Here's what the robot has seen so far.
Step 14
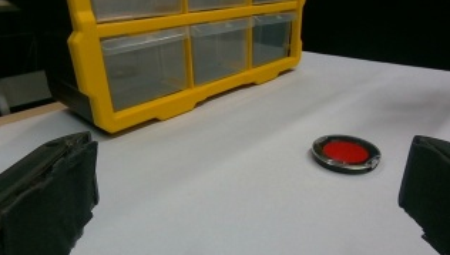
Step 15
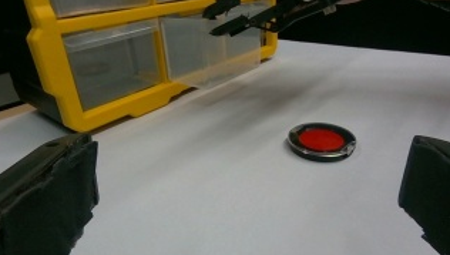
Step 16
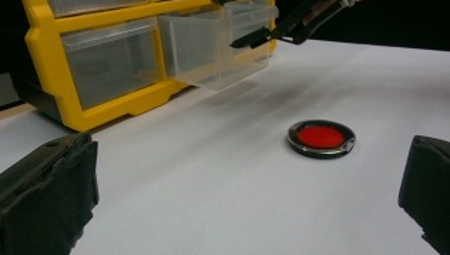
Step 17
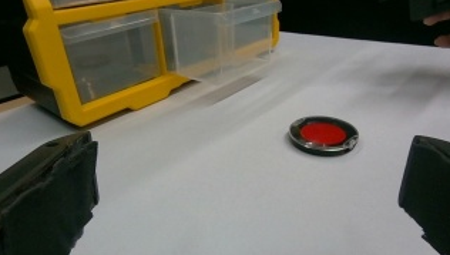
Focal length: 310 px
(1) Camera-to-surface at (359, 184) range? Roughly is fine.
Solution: 232 mm
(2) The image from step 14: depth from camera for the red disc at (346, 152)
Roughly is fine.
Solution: 290 mm
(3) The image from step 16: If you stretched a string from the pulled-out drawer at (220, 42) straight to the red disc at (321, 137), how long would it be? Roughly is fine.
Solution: 149 mm
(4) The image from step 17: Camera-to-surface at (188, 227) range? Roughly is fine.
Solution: 202 mm
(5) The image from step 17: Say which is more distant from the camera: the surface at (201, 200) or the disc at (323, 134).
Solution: the disc at (323, 134)
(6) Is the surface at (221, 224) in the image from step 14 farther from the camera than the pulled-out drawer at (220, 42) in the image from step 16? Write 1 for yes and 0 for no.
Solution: 0
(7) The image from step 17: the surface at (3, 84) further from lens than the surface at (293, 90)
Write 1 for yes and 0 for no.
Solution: 1
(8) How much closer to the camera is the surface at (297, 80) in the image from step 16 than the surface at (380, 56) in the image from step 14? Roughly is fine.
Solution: 299 mm
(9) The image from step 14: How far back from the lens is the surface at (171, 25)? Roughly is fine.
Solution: 363 mm
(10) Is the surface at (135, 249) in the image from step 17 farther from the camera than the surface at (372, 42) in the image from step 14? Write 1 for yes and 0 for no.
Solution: 0
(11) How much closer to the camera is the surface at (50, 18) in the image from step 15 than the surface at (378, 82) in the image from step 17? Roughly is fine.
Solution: 132 mm
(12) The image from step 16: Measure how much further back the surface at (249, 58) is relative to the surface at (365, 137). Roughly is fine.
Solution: 101 mm
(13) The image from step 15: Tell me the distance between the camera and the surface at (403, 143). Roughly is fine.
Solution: 291 mm
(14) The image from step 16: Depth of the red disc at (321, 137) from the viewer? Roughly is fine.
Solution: 288 mm
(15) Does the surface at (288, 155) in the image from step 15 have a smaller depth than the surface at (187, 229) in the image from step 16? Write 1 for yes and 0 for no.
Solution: 0
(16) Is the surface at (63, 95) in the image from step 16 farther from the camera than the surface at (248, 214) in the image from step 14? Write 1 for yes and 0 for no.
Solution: 1
